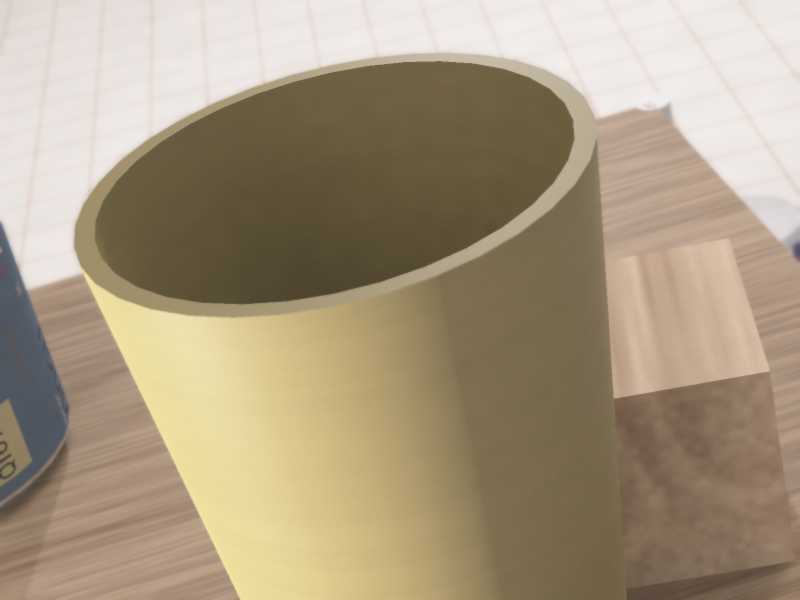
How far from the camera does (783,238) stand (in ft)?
3.616

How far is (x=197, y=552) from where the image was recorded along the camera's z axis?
373mm

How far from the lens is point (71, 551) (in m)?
0.382

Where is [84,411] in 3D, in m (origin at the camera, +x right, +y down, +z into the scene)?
(-0.071, 0.025, 0.427)

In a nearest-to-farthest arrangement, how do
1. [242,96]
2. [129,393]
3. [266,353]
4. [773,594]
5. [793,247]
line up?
[266,353]
[242,96]
[773,594]
[129,393]
[793,247]

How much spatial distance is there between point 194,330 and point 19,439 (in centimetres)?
17.2

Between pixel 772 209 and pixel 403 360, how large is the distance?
93.0cm

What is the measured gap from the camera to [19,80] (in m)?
1.882

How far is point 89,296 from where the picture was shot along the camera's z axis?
0.473 meters

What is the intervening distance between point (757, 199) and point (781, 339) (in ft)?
2.528

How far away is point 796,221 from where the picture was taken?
1.115 m

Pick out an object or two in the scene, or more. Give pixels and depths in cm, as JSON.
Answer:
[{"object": "block", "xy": [693, 419], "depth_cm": 31.7}]

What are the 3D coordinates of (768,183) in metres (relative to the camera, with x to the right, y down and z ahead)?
(0.270, -0.085, 1.386)

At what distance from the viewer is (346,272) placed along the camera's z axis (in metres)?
0.300

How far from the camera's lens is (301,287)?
0.298 metres

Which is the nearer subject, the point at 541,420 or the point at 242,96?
the point at 541,420

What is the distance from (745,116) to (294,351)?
1.294 m

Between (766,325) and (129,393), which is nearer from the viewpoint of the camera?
(766,325)
